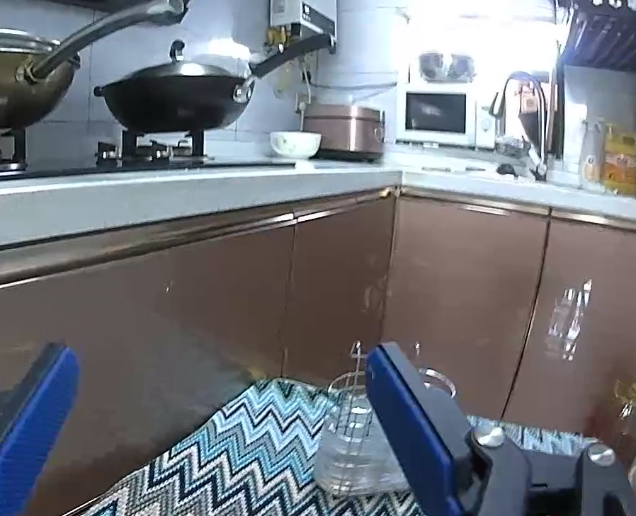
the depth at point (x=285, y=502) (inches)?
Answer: 17.3 inches from the camera.
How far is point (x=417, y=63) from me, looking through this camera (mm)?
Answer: About 1632 millimetres from the camera.
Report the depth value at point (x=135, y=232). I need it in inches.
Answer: The camera is 16.2 inches from point (x=135, y=232).
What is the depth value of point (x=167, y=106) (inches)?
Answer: The camera is 28.4 inches from point (x=167, y=106).
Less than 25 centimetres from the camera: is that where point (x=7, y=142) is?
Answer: No
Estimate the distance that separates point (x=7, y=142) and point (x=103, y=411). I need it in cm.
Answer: ~45.1 centimetres
